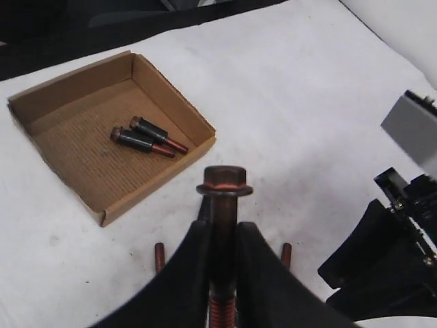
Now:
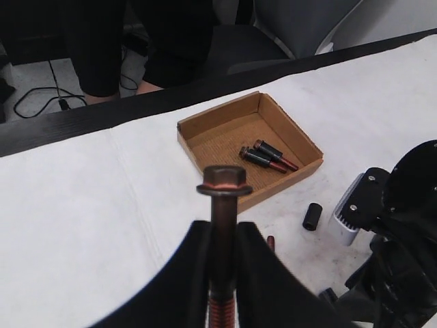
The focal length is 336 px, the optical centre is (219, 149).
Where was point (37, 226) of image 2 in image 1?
out of view
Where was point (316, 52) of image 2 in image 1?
[199, 4]
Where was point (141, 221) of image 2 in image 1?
out of view
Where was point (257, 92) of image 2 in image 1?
[128, 52]
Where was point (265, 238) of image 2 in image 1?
[153, 246]
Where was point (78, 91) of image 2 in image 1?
out of view
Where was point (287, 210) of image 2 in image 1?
[177, 204]
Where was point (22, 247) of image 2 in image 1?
out of view
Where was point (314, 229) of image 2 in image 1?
hidden
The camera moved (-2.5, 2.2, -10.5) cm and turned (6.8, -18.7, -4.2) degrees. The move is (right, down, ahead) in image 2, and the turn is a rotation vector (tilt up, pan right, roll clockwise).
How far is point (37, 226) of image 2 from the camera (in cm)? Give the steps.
Match in image 1: out of view, so can't triangulate
Depth by eye ≈ 41.3 cm
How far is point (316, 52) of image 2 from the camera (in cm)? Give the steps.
Match in image 1: (199, 4)
Lens distortion: small
Corrected for the turn = (199, 4) rotated by (-6.8, 18.7, 4.2) degrees = (319, 48)
Shift in y = 48 - 52 = -4 px, too small to triangulate
Depth by eye ≈ 93.1 cm
